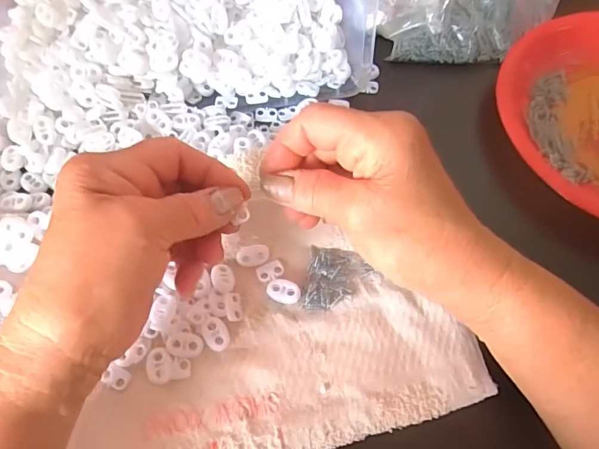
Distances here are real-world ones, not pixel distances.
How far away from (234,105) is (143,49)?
0.082m

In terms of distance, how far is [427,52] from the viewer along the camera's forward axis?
16.47 inches

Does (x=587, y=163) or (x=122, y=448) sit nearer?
(x=122, y=448)

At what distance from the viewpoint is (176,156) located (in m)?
0.240

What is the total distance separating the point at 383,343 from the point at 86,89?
0.287 m

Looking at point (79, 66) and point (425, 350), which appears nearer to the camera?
point (425, 350)

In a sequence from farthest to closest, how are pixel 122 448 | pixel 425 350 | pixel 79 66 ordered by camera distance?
pixel 79 66
pixel 425 350
pixel 122 448

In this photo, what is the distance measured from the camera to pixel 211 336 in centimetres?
29.4

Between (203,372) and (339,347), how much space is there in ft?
0.281

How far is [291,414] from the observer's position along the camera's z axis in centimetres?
27.3

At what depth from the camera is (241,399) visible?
28.0cm

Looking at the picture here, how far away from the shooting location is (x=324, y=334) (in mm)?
300

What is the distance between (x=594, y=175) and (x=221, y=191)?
296 mm

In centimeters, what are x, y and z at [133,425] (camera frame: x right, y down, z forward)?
(-9.6, 11.6, 27.1)

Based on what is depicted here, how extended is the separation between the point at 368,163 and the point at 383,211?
24 mm

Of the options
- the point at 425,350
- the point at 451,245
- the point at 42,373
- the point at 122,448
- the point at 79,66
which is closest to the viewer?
the point at 42,373

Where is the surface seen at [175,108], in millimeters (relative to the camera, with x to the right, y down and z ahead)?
(-99, -92, 373)

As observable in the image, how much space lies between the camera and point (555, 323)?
0.215 metres

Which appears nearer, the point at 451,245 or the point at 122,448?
the point at 451,245

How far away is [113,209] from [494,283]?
0.173 metres

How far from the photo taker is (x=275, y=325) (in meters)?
0.302

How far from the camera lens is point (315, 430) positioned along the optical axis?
0.268 m

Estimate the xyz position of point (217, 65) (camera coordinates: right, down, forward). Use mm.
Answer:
(-67, -129, 382)
